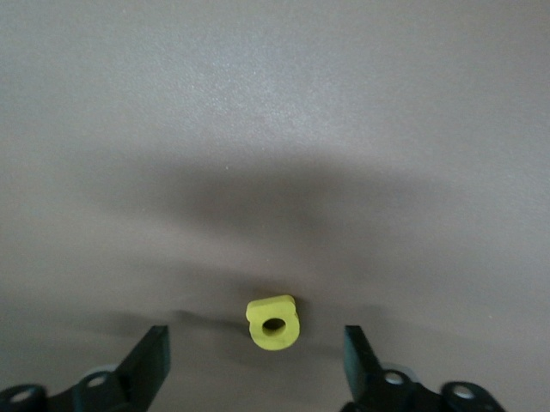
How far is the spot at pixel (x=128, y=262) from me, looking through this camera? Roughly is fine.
I'd estimate 0.16 m.

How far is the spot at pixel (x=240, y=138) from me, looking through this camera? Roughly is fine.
I'd estimate 0.15 m.

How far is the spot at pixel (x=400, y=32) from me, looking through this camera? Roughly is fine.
I'd estimate 0.15 m.

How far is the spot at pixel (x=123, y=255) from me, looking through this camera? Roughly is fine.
I'd estimate 0.16 m.

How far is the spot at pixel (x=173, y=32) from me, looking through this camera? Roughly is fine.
I'd estimate 0.14 m.

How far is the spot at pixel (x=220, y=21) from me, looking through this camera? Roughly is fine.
I'd estimate 0.14 m.

